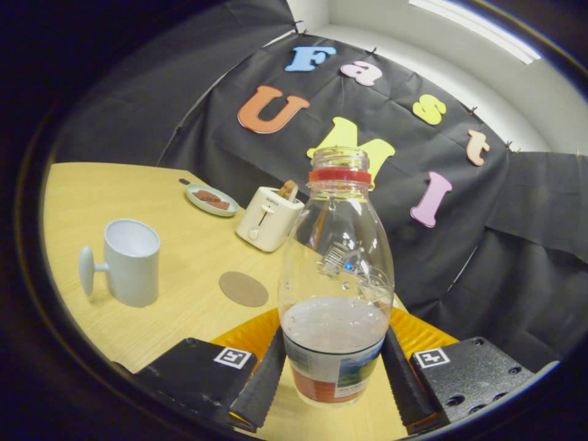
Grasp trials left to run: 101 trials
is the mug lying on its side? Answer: No, the mug is standing upright.
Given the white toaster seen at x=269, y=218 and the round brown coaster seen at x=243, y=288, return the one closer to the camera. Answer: the round brown coaster
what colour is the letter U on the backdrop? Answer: The letter U is orange.
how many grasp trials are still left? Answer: 101 trials left.
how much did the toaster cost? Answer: I can't tell the toaster's price from a photo.
